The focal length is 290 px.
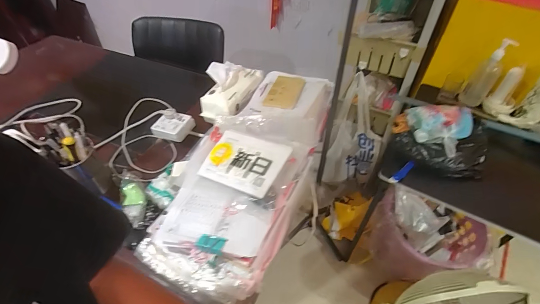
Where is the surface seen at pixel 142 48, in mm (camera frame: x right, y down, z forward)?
(-628, -513, 1424)

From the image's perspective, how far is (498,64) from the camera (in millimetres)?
851

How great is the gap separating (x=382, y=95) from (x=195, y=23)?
925 millimetres

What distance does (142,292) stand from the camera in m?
0.352

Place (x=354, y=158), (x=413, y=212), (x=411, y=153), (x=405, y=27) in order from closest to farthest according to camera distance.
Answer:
(x=411, y=153) < (x=405, y=27) < (x=413, y=212) < (x=354, y=158)

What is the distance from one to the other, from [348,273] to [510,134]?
0.826 metres

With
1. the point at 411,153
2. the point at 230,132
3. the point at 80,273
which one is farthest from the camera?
the point at 411,153

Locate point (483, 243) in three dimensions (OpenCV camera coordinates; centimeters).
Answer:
(79.8, 34.2, 107.8)

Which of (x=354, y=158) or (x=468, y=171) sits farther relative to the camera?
(x=354, y=158)

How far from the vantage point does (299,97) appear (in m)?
0.792

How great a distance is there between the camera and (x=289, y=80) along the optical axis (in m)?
0.855

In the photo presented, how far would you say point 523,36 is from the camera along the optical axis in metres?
0.814

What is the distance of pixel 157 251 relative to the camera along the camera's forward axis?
579 millimetres

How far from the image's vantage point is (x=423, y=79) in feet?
3.450

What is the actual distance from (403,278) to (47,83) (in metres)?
1.600

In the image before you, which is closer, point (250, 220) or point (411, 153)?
point (250, 220)

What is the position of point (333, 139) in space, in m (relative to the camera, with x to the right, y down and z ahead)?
(0.301, -0.061, 1.375)

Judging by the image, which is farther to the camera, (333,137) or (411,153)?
(333,137)

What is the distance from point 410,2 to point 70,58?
1492mm

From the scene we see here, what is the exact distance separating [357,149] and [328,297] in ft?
2.171

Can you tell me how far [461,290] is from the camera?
769 millimetres

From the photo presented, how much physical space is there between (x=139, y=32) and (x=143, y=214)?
3.656 ft

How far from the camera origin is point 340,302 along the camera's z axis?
1218mm
